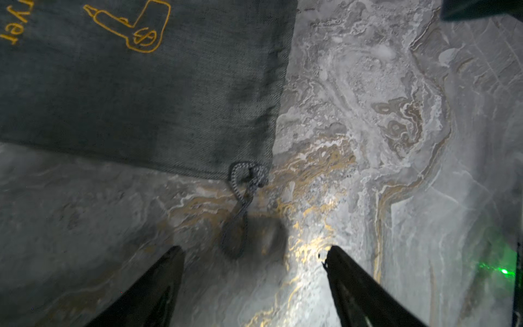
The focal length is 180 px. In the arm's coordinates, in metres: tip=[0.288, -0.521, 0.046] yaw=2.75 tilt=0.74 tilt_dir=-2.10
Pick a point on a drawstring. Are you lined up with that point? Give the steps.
Drawstring: pixel (235, 226)
Spot straight below the gripper: (252, 246)
Error right in the picture ≈ -0.012 m
Error up in the picture ≈ 0.011 m
Picture right, in the arm's axes = (cos(yaw), sin(yaw)) = (cos(2.75), sin(2.75)) = (-0.924, 0.382)
Picture up, in the arm's axes = (-sin(yaw), cos(yaw)) = (-0.382, -0.924)
Move = error right × picture right + error up × picture up = -0.012 × (-0.924, 0.382) + 0.011 × (-0.382, -0.924) = (0.007, -0.015) m
Target = tip + move = (0.288, -0.521) + (0.007, -0.015) = (0.295, -0.536) m
Length of the move = √(0.007² + (-0.015)²) = 0.017 m
Lined up (within 0.02 m)? 0.017 < 0.02, so yes
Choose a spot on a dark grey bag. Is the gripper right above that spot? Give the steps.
Dark grey bag: pixel (149, 83)
Spot straight below the gripper: (252, 246)
Error right in the picture ≈ -0.079 m
Error up in the picture ≈ 0.107 m
Picture right, in the arm's axes = (cos(yaw), sin(yaw)) = (cos(2.75), sin(2.75)) = (-0.924, 0.382)
Picture up, in the arm's axes = (-sin(yaw), cos(yaw)) = (-0.382, -0.924)
Move = error right × picture right + error up × picture up = -0.079 × (-0.924, 0.382) + 0.107 × (-0.382, -0.924) = (0.032, -0.129) m
Target = tip + move = (0.288, -0.521) + (0.032, -0.129) = (0.320, -0.650) m
Length of the move = √(0.032² + (-0.129)²) = 0.133 m
Lined up (within 0.02 m)? 0.133 ≥ 0.02, so no
